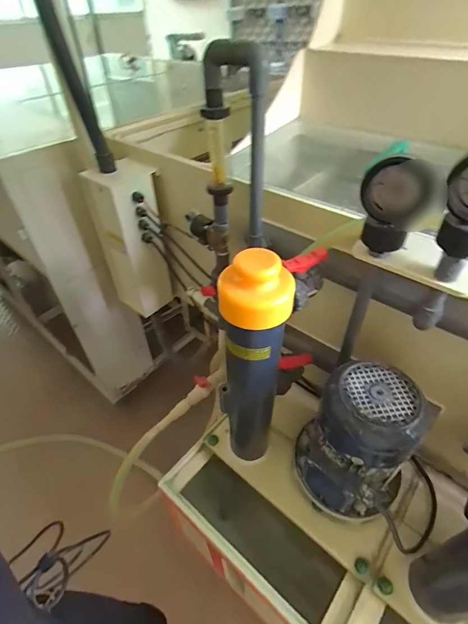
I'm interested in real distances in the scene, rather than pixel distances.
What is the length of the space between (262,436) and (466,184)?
22.31 inches

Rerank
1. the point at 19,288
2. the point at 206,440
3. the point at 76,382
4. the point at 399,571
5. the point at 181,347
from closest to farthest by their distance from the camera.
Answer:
1. the point at 399,571
2. the point at 206,440
3. the point at 181,347
4. the point at 76,382
5. the point at 19,288

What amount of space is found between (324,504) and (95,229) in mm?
900

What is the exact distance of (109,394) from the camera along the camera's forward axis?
4.986 feet

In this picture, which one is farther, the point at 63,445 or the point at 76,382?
the point at 76,382

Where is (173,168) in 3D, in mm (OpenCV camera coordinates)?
(-147, -349, 816)

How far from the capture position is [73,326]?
120.3 cm

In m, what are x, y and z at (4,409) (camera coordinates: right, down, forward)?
(-1.413, 0.602, 2.071)

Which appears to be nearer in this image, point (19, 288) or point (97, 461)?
point (97, 461)

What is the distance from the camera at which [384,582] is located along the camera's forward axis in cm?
58.1

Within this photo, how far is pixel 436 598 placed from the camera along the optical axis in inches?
19.76

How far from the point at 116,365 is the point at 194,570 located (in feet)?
2.476

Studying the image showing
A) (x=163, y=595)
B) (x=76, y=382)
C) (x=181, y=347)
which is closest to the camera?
(x=163, y=595)

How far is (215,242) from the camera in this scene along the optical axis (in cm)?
70.0

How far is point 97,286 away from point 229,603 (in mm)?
1013

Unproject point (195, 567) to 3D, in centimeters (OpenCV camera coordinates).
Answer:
(-11.7, 76.9, 101.3)

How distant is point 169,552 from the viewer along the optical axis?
1062mm

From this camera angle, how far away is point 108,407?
2.118m

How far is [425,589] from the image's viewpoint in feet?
1.675

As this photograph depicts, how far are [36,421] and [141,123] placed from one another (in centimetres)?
184.4

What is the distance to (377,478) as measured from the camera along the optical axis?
1.797ft

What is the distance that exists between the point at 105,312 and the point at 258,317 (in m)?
0.907

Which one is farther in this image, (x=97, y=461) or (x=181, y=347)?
(x=181, y=347)
